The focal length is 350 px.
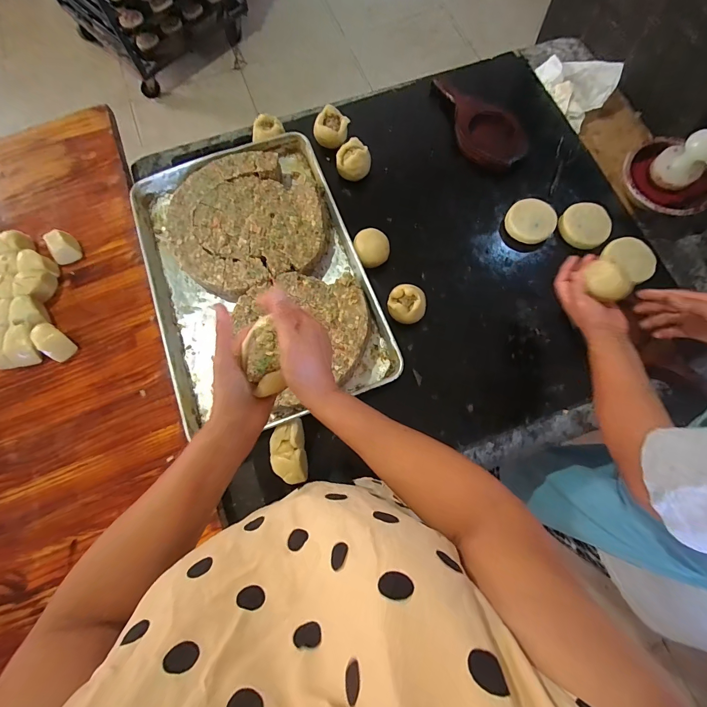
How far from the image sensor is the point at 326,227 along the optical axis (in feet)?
2.450

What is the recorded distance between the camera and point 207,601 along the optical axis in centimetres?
24.2

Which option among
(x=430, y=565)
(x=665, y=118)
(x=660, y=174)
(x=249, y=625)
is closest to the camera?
(x=430, y=565)

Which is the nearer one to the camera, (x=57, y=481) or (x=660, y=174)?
(x=57, y=481)

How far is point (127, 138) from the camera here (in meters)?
1.654

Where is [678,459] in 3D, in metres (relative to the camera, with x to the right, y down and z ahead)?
(0.342, 0.112, 0.366)

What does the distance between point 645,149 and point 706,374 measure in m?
0.483

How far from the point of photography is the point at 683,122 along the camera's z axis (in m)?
0.783

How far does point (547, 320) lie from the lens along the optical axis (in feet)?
2.285

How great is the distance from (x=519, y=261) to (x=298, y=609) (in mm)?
729

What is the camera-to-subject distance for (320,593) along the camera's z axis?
0.756ft

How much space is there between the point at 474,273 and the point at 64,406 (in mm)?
830

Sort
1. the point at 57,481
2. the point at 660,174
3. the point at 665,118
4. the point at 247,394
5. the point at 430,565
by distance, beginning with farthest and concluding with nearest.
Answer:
the point at 665,118 > the point at 660,174 > the point at 57,481 > the point at 247,394 > the point at 430,565

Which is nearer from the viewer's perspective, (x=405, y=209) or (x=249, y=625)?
(x=249, y=625)

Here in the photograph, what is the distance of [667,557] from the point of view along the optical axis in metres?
0.471

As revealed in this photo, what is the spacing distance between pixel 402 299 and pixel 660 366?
477mm

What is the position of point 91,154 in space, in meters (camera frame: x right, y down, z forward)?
(-0.604, -0.459, 0.803)

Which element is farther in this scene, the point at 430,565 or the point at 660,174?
the point at 660,174

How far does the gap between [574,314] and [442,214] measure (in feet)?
1.189

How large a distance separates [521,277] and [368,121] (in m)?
0.536

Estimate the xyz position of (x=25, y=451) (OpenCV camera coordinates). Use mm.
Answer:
(-581, 174, 616)

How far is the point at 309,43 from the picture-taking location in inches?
74.54

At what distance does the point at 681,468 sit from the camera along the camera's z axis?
359 millimetres
